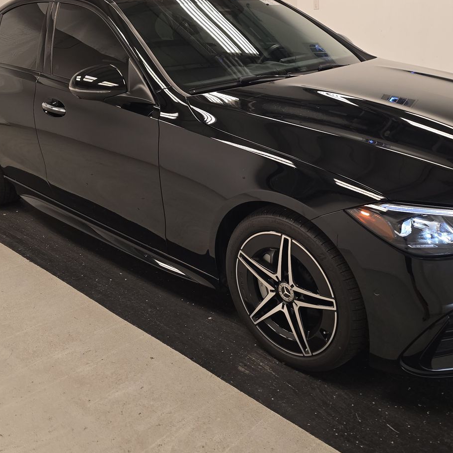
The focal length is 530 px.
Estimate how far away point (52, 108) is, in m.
2.640
